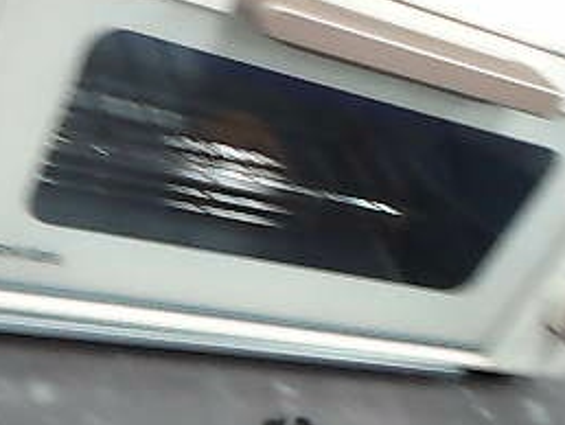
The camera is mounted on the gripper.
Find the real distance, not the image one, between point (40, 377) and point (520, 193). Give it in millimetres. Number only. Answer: 225
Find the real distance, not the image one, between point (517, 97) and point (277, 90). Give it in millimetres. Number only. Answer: 90
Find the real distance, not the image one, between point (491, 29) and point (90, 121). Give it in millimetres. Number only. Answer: 156
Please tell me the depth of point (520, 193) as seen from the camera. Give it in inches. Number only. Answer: 17.7
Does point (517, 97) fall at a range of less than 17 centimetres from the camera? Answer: Nope.
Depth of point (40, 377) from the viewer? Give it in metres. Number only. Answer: 0.415
